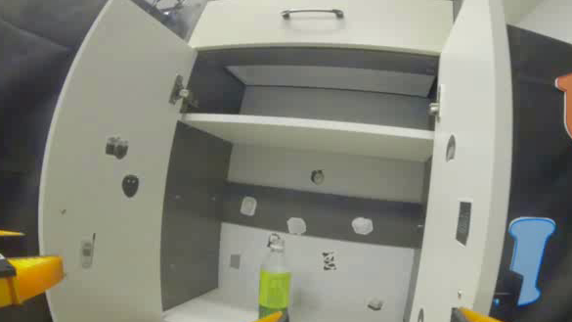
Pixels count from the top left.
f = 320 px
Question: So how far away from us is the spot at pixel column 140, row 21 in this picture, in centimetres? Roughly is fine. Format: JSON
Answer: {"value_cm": 40}

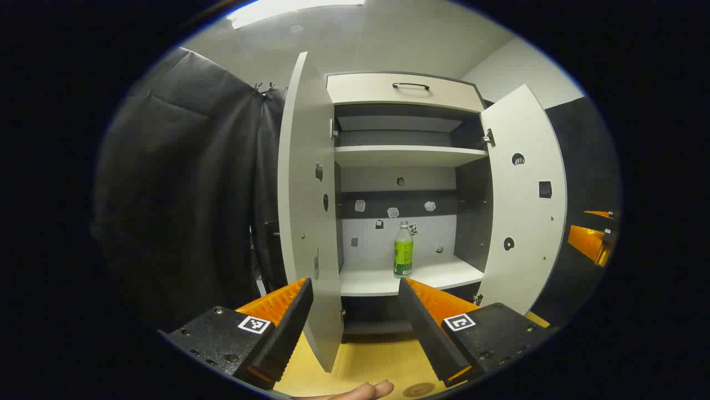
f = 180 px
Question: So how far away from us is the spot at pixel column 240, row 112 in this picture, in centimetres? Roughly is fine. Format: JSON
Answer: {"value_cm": 58}

